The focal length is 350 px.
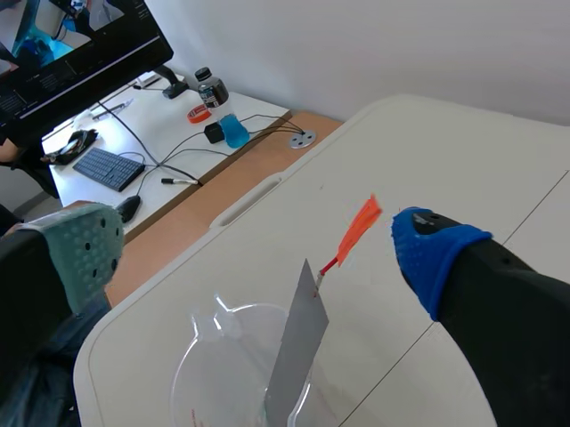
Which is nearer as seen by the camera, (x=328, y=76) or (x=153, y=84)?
(x=328, y=76)

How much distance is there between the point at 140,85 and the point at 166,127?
0.668 m

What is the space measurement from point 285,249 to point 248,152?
65.2 cm

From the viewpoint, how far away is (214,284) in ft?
1.258

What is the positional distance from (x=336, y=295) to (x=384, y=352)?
0.068m

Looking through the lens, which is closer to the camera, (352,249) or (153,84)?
(352,249)

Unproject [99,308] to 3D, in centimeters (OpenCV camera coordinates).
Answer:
(-58.2, 29.6, 105.5)

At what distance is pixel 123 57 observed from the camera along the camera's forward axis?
1195 mm

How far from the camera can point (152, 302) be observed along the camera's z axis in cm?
39.4

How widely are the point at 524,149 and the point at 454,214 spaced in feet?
0.366

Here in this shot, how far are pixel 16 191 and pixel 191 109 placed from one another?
2477 millimetres

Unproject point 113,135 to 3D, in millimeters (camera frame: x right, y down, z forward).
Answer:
(-721, -311, 1416)

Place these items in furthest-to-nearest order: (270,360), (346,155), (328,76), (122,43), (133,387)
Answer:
1. (122,43)
2. (328,76)
3. (346,155)
4. (133,387)
5. (270,360)

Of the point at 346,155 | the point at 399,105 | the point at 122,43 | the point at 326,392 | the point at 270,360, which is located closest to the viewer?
the point at 326,392

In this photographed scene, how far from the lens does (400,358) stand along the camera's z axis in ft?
0.875

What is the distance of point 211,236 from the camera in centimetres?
43.7

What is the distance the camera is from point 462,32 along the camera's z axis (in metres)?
0.522

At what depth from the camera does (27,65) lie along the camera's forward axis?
1.058 meters

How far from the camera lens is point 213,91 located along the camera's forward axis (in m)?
0.890

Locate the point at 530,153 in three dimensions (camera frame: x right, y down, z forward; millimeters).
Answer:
(249, -60, 355)

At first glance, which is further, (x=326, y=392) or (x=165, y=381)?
(x=165, y=381)

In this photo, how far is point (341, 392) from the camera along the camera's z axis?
26.4cm

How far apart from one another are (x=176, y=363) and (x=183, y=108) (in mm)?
1217
